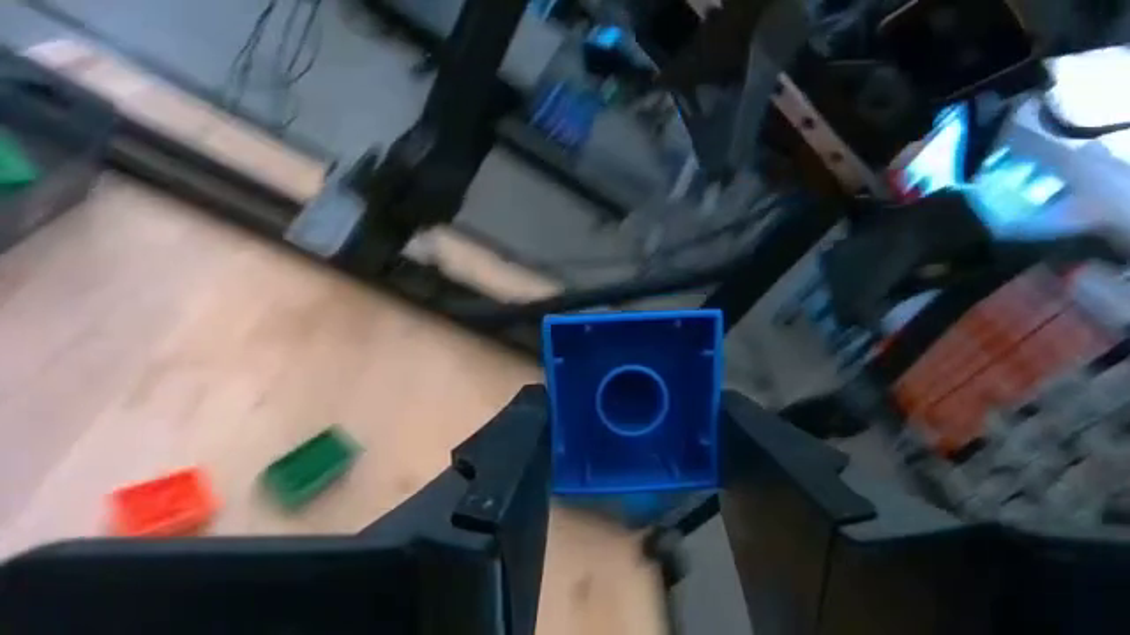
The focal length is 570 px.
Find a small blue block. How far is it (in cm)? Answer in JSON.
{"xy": [632, 362], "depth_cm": 10.3}
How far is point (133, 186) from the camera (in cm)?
53.3
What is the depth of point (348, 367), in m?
0.527
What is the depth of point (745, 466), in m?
0.083
